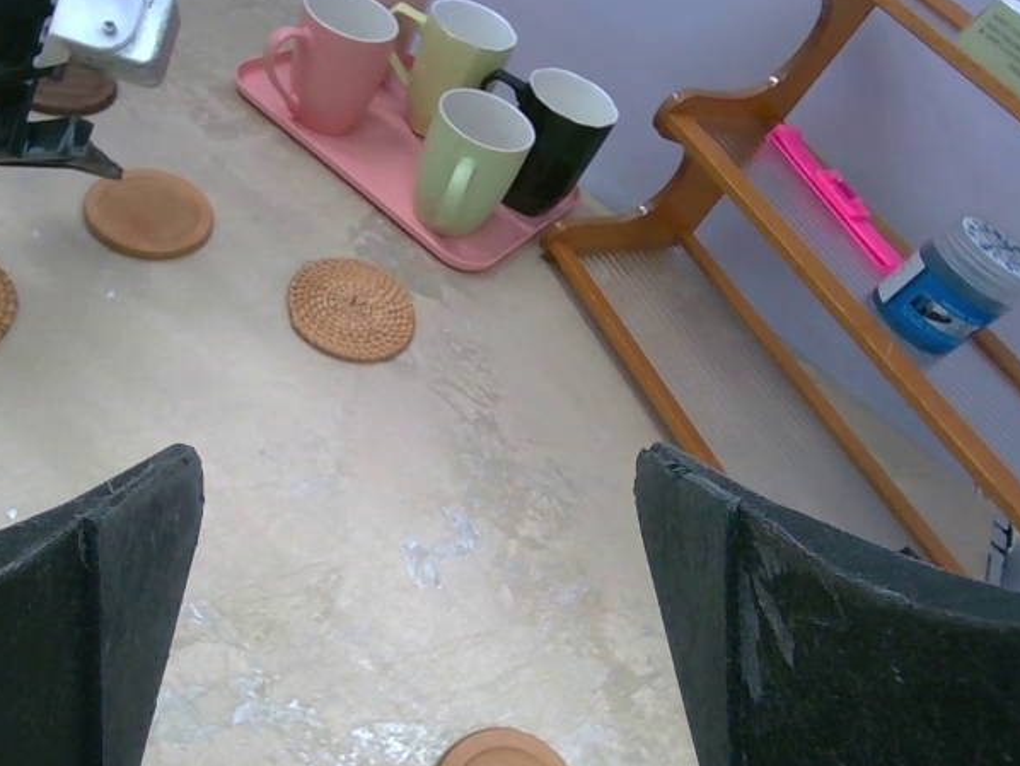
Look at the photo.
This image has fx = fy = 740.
If a marble started at the cup and rolled straight toward the right edge of the photo, would it cross the photo's centre line?
Answer: yes
Looking at a transparency of this image from its reverse side, is the cup to the right or left?
Answer: right
